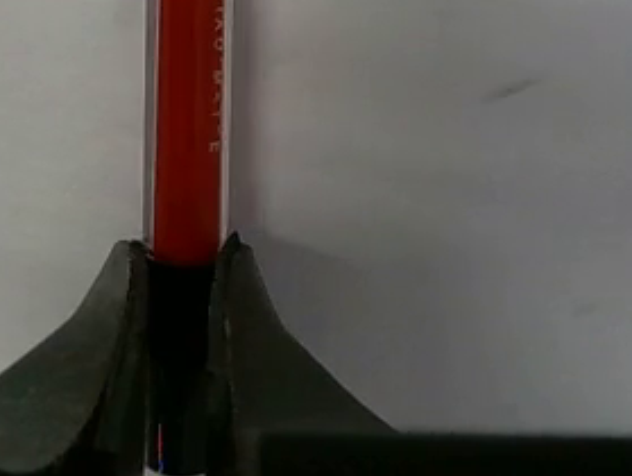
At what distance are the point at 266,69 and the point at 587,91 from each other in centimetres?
5.2

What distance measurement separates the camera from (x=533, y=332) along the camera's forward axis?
6.31 inches

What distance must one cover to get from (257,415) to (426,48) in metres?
0.08

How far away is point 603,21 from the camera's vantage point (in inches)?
5.64

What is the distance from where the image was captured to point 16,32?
145 millimetres

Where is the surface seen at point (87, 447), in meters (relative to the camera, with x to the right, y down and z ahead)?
(-0.018, 0.016, 0.068)

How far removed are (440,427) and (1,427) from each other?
0.350 ft

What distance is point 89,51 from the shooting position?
5.73 inches

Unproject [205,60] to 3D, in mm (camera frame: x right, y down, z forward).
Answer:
(-17, -26, 130)

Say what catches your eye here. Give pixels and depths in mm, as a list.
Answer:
- red stick (189, 41): 128 mm

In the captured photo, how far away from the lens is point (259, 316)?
110 millimetres

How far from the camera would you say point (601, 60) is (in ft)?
0.48

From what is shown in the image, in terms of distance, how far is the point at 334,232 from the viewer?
0.15 metres

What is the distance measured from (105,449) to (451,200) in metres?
0.09

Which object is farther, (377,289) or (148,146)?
(377,289)

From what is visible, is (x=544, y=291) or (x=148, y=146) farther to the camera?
(x=544, y=291)

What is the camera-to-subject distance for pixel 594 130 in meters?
0.15
